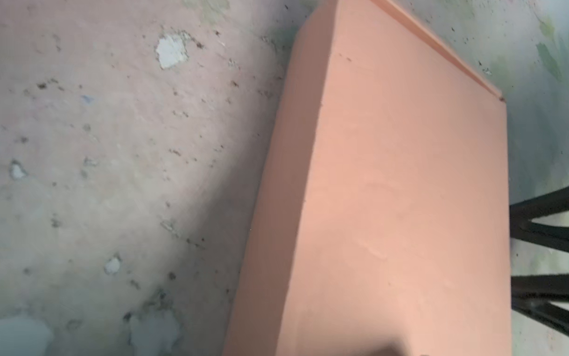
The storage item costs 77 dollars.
Q: what is distance between the spot at pixel (x=38, y=16) and the box seen at (x=389, y=176)
A: Roughly 12.4 centimetres
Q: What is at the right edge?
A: dark gripper fingers
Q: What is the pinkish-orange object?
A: a box
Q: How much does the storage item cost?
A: 77 dollars
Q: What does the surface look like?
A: worn, with chipped paint
